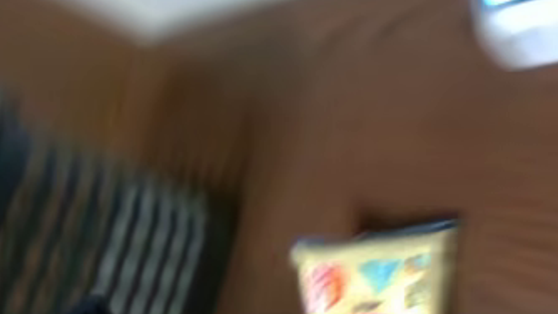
Pixel 423,27 appears at a camera distance of 51.8 cm.
Pixel 152,261 has a depth from the camera of 56.9 cm.
Between pixel 557,221 and pixel 65,284, the more distant from the lens is pixel 65,284.
As the crow flies, pixel 423,27 to pixel 55,162 is 35.8 cm.
